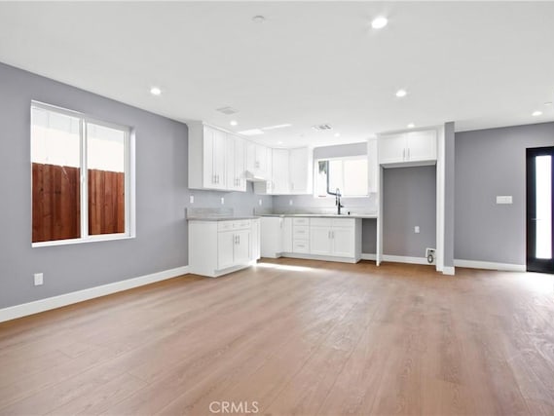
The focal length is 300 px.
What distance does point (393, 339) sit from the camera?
8.20 ft

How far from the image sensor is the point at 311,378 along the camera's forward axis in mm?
1894

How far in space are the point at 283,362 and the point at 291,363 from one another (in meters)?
0.05

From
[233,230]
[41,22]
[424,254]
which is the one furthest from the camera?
[424,254]

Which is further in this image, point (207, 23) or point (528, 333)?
point (528, 333)

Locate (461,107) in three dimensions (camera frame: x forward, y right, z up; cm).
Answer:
(422, 251, 137)

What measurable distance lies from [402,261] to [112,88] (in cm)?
566

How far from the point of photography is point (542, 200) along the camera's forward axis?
16.9ft

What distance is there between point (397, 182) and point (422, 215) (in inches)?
30.8

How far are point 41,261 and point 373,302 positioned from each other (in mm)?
3610

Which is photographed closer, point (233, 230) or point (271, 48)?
point (271, 48)

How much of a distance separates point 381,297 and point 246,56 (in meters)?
3.04

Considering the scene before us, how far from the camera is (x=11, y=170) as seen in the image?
9.13 ft

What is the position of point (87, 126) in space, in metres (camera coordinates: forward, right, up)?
(3.59, -2.34, 1.01)

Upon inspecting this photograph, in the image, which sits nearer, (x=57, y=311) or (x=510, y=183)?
(x=57, y=311)

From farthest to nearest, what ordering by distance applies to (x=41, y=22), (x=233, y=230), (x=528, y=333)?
(x=233, y=230), (x=528, y=333), (x=41, y=22)

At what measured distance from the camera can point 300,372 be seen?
1958mm

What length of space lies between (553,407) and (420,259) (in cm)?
440

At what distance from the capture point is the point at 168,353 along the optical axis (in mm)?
2186

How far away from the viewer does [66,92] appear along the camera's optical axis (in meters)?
3.23

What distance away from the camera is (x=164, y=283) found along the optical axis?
4.24m

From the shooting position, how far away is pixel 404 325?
2.80 metres

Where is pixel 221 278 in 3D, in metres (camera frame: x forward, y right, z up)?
(4.59, -0.86, -1.08)
